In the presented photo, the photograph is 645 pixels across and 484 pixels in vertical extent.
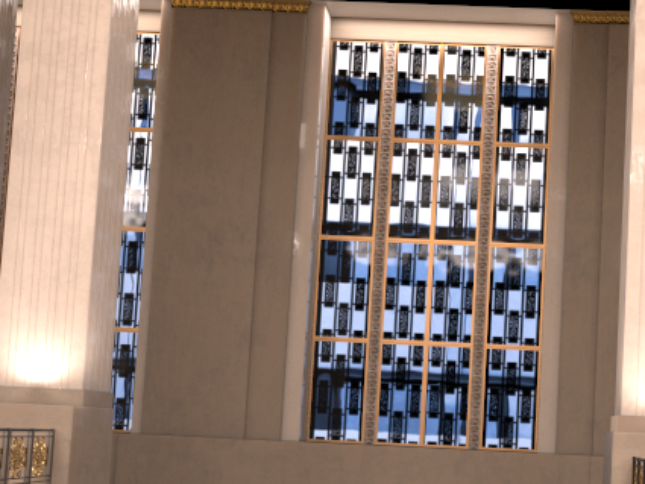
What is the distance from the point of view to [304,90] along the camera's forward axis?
17.5 m

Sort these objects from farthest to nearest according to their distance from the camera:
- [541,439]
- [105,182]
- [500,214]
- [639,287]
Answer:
[500,214] > [541,439] > [105,182] > [639,287]

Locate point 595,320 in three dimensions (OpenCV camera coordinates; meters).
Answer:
(3.41, 0.99, 16.46)

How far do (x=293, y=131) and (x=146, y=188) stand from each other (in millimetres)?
2241

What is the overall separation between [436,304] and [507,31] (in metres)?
3.76

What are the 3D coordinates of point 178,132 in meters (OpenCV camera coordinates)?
(-1.82, -1.39, 17.57)

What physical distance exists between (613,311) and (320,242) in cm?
398

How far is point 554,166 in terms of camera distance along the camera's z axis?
16.9 m

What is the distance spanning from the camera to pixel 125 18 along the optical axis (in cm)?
1111

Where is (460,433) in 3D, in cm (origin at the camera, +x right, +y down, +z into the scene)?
(178, 248, 1714)

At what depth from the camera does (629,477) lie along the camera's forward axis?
937 cm

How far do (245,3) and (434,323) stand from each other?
15.8ft

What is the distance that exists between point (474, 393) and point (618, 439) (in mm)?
7741

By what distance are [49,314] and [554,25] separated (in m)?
9.49

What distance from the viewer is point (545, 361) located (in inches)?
651

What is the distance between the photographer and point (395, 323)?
57.3 feet

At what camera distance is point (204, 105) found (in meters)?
17.6

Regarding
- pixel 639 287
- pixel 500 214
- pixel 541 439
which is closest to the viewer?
pixel 639 287

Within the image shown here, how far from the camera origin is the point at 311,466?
16379mm

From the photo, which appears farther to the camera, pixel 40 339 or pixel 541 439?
pixel 541 439

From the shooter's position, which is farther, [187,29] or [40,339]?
[187,29]

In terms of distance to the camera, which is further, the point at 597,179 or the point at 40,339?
the point at 597,179

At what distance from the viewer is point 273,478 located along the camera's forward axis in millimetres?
16424
